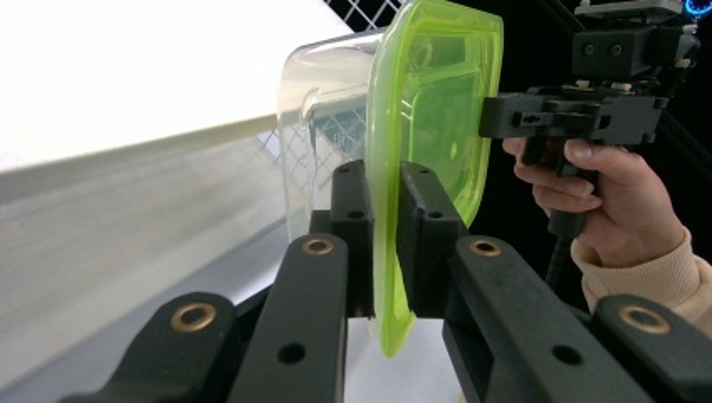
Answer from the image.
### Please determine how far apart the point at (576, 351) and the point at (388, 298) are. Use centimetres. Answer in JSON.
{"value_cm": 7.1}

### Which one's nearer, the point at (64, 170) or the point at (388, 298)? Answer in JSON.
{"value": "point at (388, 298)"}

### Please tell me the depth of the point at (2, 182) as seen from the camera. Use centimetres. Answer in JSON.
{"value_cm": 26.8}

